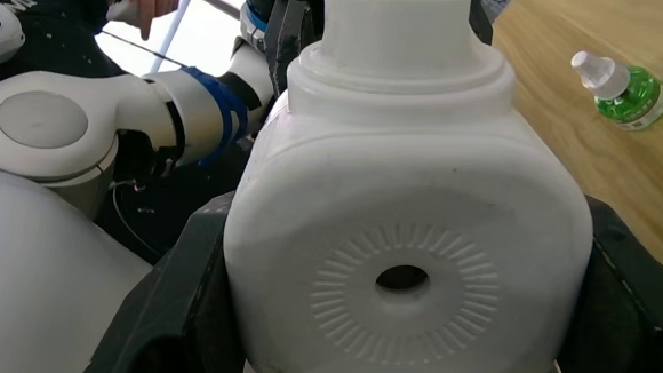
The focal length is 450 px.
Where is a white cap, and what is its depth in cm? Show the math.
Location: (606, 77)
Edge pixels: (571, 60), (626, 89)
Span in the image = sqrt((626 - 571)^2 + (89 - 60)^2) = 62 px
True span ≈ 4.7 cm
Distance from the camera = focal length * true span / span in the image = 450 * 4.7 / 62 = 34.1 cm
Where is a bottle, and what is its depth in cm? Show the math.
Location: (631, 97)
Edge pixels: (599, 111), (632, 67)
Span in the image = sqrt((632 - 599)^2 + (111 - 67)^2) = 55 px
True span ≈ 4.2 cm
Distance from the camera = focal length * true span / span in the image = 450 * 4.2 / 55 = 34.4 cm
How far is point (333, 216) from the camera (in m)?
0.063
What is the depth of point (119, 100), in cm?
26.9
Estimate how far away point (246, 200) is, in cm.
6.3
